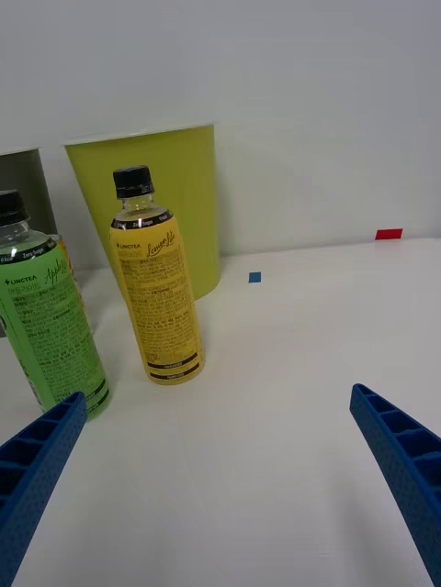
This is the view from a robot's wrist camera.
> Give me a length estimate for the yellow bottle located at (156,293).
20.7 centimetres.
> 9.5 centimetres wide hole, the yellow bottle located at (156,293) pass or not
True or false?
True.
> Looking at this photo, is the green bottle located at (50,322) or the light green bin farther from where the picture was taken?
The light green bin.
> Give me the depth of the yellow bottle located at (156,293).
31.4 centimetres.
